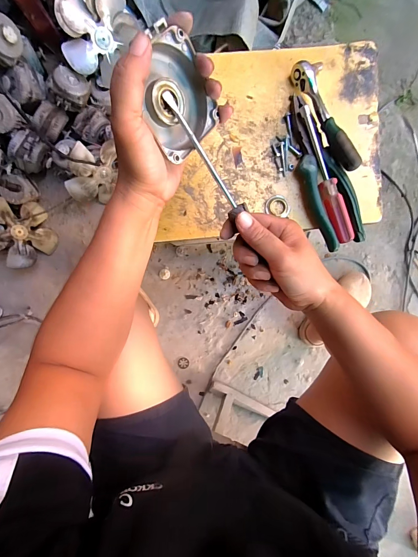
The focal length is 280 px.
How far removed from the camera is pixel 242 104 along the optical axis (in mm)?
376

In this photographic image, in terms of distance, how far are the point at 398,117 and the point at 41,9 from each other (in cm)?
95.2

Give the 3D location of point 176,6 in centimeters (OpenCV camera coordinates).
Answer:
(-7.9, -66.6, 69.1)

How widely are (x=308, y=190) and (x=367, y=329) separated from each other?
193 millimetres

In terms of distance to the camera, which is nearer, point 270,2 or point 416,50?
point 270,2

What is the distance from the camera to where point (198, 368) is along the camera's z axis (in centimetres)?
81.5

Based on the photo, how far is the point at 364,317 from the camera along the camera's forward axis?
11.21 inches

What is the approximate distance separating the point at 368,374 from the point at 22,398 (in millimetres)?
330

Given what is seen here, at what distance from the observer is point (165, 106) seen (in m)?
0.252

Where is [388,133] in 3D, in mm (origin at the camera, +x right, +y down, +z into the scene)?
(523, -423, 820)

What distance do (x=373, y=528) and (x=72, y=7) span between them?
106.7 cm

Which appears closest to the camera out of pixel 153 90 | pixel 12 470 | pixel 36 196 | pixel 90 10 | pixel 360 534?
pixel 12 470

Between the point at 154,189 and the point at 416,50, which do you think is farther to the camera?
the point at 416,50

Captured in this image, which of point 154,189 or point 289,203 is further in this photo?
point 289,203

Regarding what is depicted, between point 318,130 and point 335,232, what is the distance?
0.437 ft

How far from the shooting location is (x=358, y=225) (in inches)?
14.53

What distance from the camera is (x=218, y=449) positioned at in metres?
0.390

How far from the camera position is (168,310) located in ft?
2.686

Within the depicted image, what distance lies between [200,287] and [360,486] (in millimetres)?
557

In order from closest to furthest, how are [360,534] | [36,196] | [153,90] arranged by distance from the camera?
[153,90], [360,534], [36,196]

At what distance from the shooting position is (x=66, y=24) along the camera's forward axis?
610 mm

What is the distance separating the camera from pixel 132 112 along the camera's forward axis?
0.208m

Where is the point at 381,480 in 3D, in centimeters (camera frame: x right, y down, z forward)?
(21.6, 25.2, 35.2)
